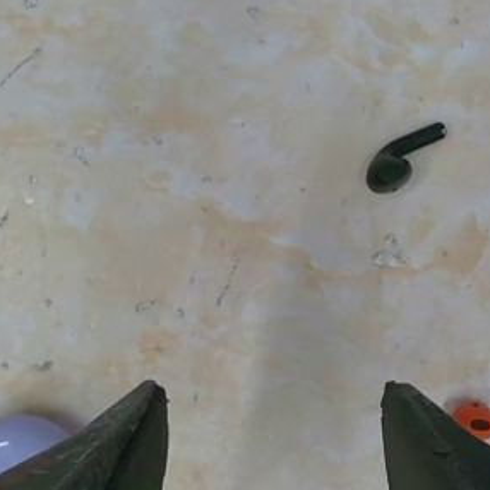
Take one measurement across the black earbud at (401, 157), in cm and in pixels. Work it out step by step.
Real size ≈ 3.2 cm
Edges: (370, 189), (437, 122)
Size in the image = sqrt((437 - 370)^2 + (189 - 122)^2) = 95 px
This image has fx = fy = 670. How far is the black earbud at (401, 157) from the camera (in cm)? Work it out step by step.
Distance = focal length * real size / size in the image = 670 * 3.2 / 95 = 22.6 cm
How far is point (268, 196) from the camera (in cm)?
23.3
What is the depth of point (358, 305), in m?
0.23
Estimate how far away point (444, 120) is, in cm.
22.8
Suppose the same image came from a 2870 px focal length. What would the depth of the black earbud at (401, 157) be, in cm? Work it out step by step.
Distance = focal length * real size / size in the image = 2870 * 3.2 / 95 = 96.7 cm
